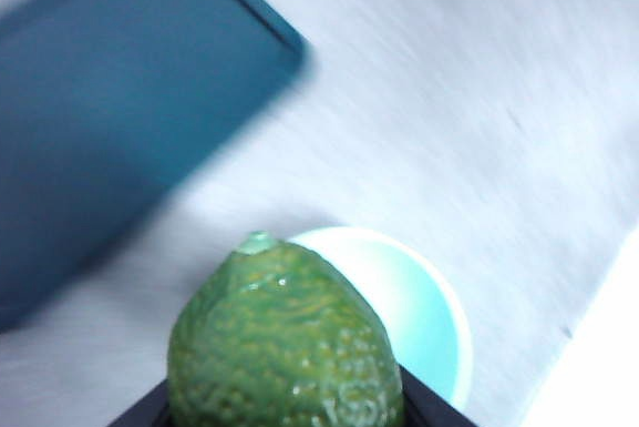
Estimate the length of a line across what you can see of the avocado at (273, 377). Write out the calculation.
Actual span ≈ 4.4 cm
Edge pixels: (167, 377), (400, 377)
Apparent span = 400 - 167 = 233 px
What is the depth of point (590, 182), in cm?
37.5
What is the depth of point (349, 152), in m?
0.339
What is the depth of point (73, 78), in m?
0.309
